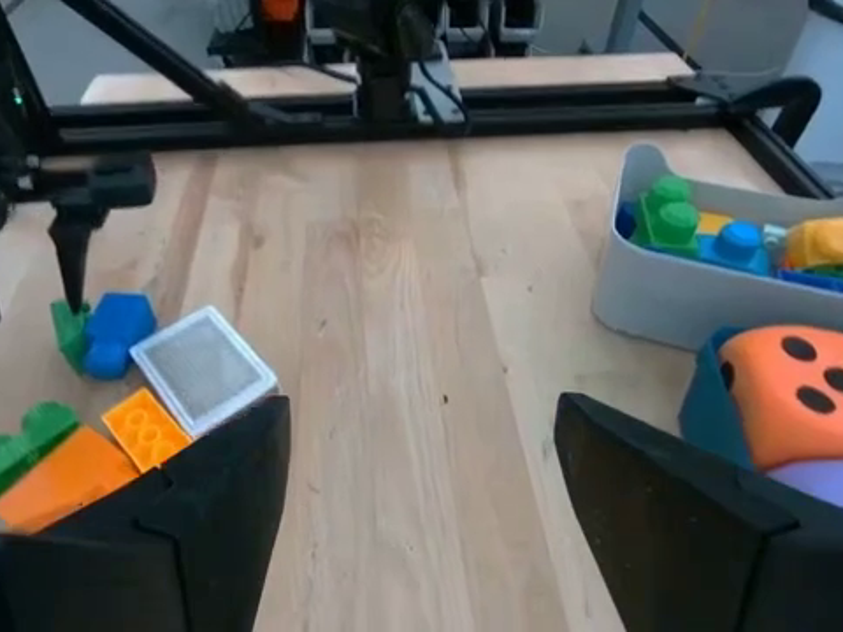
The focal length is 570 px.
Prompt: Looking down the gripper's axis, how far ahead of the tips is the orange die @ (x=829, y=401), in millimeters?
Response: 143 millimeters.

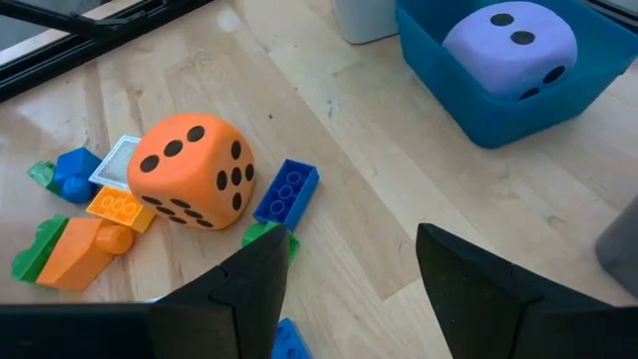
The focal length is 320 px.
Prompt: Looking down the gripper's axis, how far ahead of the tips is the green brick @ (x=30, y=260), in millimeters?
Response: 148 millimeters.

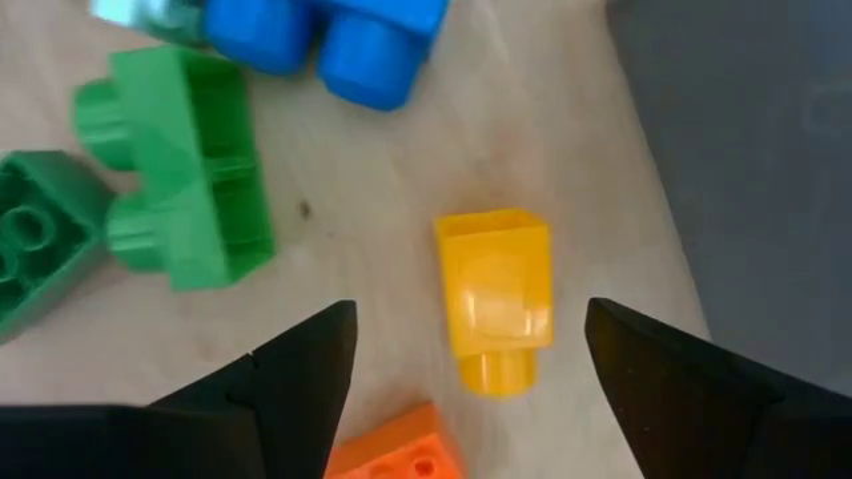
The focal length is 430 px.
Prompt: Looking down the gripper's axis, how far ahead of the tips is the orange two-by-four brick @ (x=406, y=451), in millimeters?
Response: 15 millimeters.

